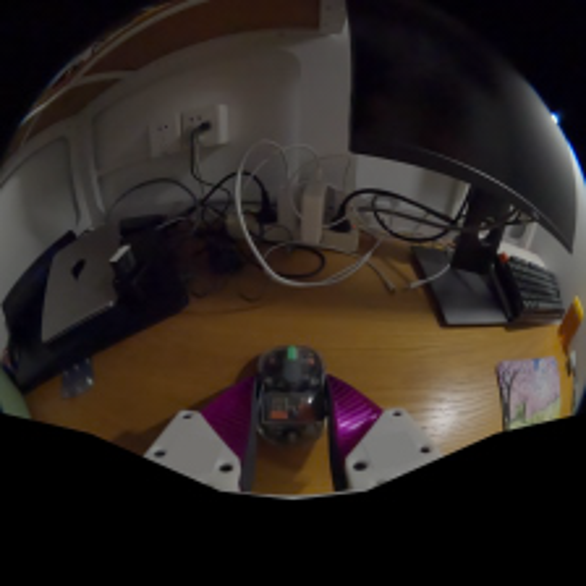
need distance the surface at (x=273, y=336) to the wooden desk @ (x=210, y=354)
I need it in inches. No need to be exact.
3 inches.

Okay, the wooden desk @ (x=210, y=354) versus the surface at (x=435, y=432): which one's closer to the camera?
The surface at (x=435, y=432).

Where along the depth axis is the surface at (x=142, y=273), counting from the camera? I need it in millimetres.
232 millimetres.

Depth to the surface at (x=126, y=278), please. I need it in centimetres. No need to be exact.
22 centimetres.

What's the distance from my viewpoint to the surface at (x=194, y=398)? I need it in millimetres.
185 millimetres.

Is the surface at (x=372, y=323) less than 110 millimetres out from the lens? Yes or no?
No.

